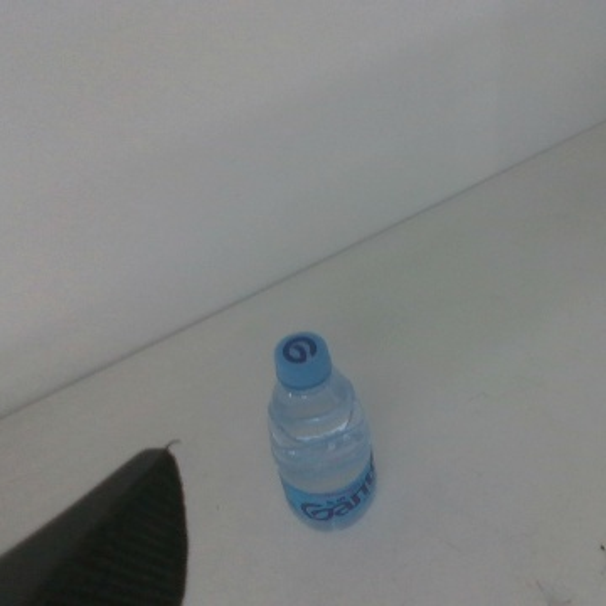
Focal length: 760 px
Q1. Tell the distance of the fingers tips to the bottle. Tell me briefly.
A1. roughly 33.9 cm

